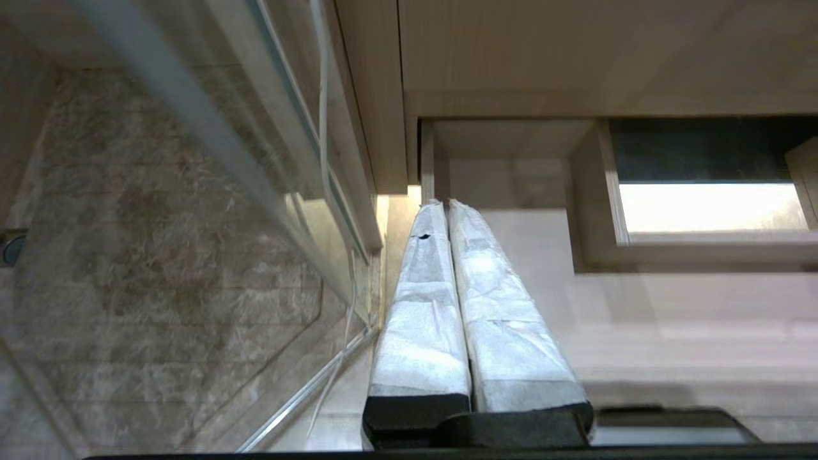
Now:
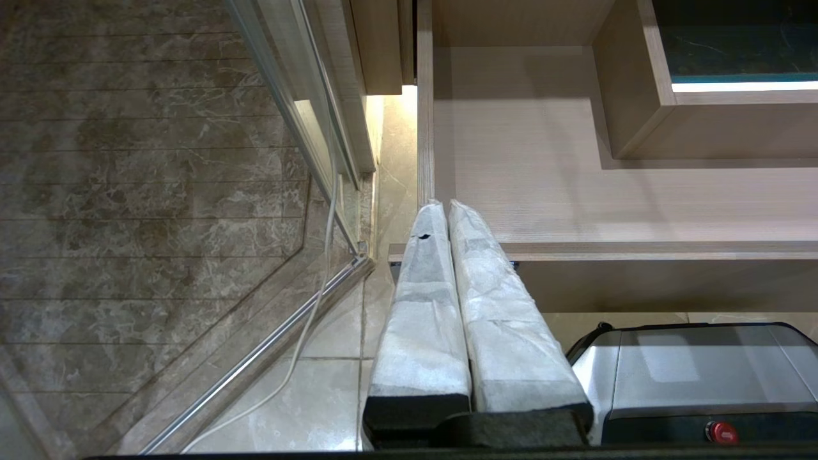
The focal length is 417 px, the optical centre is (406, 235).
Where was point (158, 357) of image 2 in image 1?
[196, 415]
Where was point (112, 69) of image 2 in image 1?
[146, 144]
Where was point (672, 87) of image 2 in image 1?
[626, 224]
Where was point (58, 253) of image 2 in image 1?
[105, 319]
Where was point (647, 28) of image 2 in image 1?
[607, 171]
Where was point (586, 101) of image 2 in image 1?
[563, 211]
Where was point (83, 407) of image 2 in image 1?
out of view
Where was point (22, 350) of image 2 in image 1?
[78, 408]
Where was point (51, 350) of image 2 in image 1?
[103, 408]
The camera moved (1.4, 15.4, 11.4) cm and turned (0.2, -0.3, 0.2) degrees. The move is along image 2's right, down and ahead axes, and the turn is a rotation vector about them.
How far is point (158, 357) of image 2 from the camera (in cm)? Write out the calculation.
Match in image 1: (196, 415)
Lens distortion: small
Without the rotation = (196, 415) rotated by (-0.2, 0.3, -0.2) degrees = (199, 417)
Disparity in y = 417 - 357 = 60 px
Pixels from centre = 417 - 235 = 182 px
Depth = (focal length * move down - pixels from centre * move ahead) / disparity = (417 * 15.4 - 182 * 11.4) / 60 = (6421.8 - 2074.8) / 60 = 4347 / 60 = 72.5 cm
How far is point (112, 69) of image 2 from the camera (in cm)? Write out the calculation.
Match in image 1: (146, 144)
Lens distortion: small
Without the rotation = (146, 144) rotated by (-0.2, 0.3, -0.2) degrees = (149, 147)
Disparity in y = 147 - 69 = 78 px
Pixels from centre = 147 - 235 = -88 px
Depth = (focal length * move down - pixels from centre * move ahead) / disparity = (417 * 15.4 - (-88) * 11.4) / 78 = (6421.8 - (-1003.2)) / 78 = 7425 / 78 = 95.2 cm
